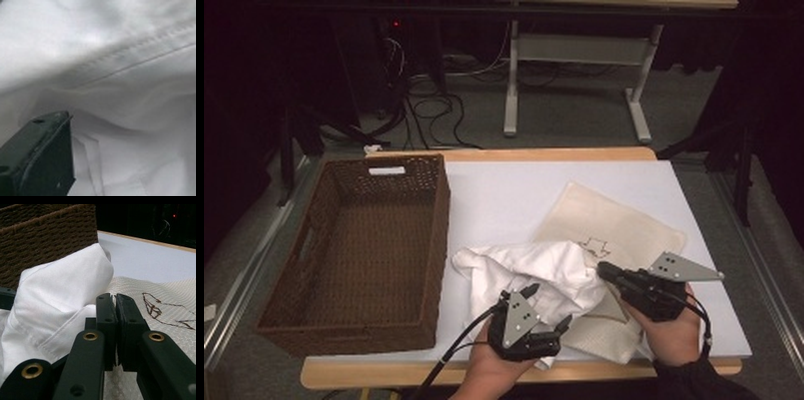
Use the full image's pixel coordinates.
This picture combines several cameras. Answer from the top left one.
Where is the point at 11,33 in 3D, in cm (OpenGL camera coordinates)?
(-2.9, 2.2, -12.1)

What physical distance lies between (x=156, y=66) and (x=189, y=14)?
20mm

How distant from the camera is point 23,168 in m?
0.074

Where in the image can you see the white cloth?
(174, 123)

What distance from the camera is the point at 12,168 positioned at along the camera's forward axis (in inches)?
2.84

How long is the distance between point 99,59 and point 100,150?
0.219 feet

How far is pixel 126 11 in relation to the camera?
10.7 centimetres

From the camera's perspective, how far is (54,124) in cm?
9.7

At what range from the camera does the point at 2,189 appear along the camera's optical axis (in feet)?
0.230

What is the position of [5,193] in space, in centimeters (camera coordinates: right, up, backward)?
(-1.9, -2.0, -7.0)

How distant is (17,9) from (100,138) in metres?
0.070

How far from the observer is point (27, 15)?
12.5 centimetres

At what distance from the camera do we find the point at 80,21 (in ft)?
0.381

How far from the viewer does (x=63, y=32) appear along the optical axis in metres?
0.116

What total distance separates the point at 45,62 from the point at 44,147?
36 mm
